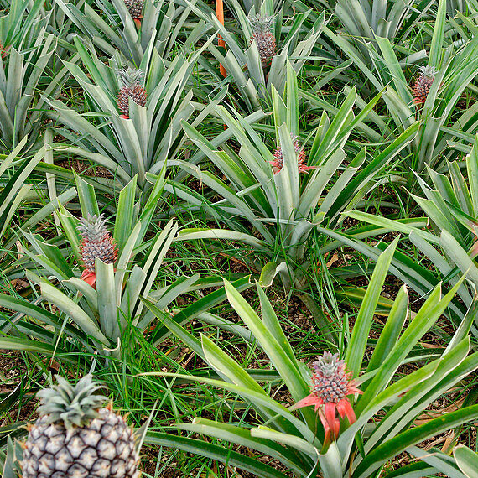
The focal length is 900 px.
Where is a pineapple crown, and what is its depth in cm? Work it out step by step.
Pixel: (72, 402)
Edge pixels: (38, 406), (107, 398)
Span in pixels = sqrt((107 - 38)^2 + (406 - 398)^2) = 69 px
Actual span ≈ 8.4 cm
Depth = focal length * actual span / span in pixels = 900 * 8.4 / 69 = 109.6 cm
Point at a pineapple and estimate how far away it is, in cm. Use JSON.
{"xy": [79, 465], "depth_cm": 107.7}
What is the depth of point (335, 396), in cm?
138.5
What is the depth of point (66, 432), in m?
1.082
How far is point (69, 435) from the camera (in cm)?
107.5
